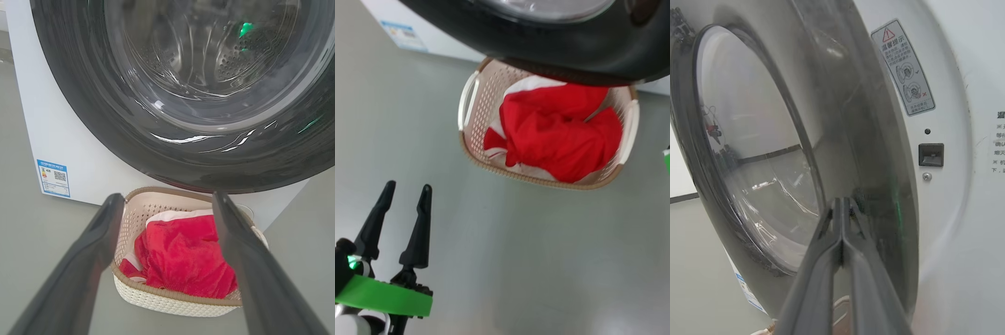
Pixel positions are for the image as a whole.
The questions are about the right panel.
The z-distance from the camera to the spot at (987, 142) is 18.9 centimetres.
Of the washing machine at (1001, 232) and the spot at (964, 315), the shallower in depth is the washing machine at (1001, 232).
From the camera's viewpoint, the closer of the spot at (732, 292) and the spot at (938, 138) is the spot at (938, 138).
